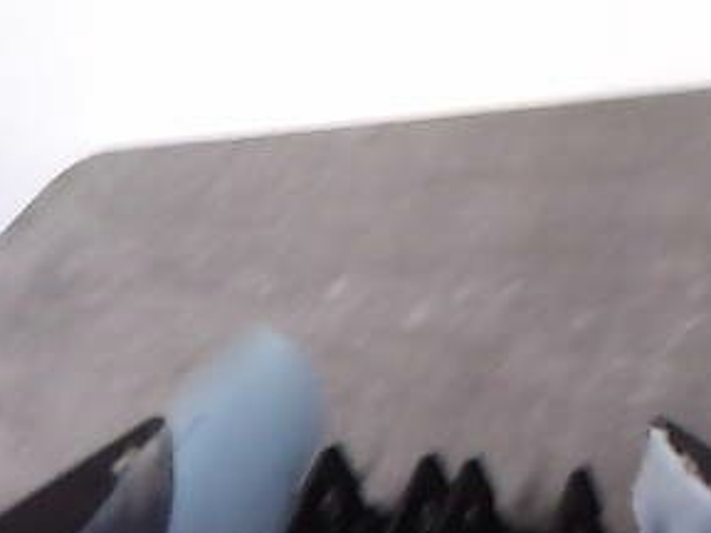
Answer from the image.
The point at (448, 240) is at a depth of 78.2 cm.
The estimated depth of the point at (435, 119) from the camera is 91.9 cm.
The distance between the lens and the point at (260, 171) is 97.6 cm.
